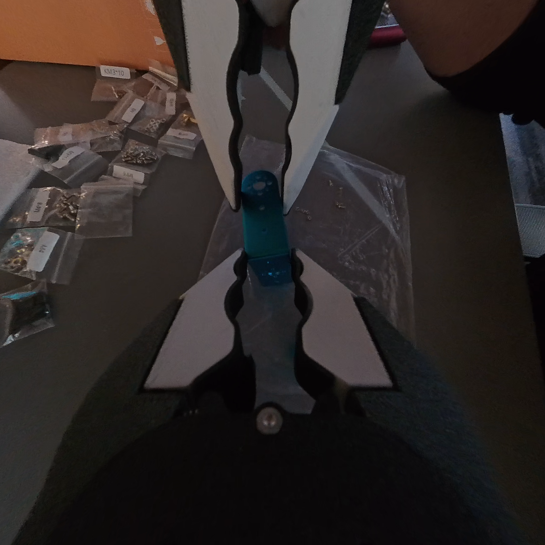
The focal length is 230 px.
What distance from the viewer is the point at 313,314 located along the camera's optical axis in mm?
86

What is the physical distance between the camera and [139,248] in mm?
188

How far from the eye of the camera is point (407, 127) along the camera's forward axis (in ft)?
0.899

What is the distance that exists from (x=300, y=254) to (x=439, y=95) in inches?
13.94

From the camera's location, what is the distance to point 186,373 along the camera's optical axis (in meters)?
0.065

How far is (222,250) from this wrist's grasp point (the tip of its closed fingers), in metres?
0.058

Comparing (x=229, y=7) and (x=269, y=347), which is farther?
(x=269, y=347)

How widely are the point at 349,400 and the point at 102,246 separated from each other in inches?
8.22

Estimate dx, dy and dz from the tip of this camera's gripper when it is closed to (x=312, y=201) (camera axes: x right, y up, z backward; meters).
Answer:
(0.038, 0.053, -0.067)

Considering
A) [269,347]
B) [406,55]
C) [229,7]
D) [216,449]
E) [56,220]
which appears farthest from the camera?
[406,55]

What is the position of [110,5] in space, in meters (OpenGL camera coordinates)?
(-0.157, 0.258, -0.221)

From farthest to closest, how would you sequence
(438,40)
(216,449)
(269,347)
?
(438,40) > (269,347) > (216,449)

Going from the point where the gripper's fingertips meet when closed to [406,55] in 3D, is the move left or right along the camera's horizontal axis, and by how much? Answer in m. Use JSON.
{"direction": "right", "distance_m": 0.197}

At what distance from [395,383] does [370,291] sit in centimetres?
13.6

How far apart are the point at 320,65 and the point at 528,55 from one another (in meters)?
0.286

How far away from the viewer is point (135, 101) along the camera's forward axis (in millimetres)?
244

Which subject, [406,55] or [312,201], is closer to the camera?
[312,201]

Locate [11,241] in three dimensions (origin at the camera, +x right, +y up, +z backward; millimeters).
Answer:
(-204, 24, -179)

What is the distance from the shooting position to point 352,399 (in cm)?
6.3

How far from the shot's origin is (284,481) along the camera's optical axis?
1.69 inches

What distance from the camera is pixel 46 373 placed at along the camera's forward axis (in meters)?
0.150

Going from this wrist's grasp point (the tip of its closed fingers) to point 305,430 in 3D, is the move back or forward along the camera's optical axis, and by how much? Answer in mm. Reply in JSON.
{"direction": "back", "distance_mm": 103}

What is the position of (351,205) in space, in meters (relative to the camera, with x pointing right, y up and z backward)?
(0.077, 0.066, -0.222)

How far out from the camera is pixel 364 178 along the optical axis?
23.7cm

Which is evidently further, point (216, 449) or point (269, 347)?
point (269, 347)

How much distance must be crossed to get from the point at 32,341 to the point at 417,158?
0.382 metres

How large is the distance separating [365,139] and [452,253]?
6.08 inches
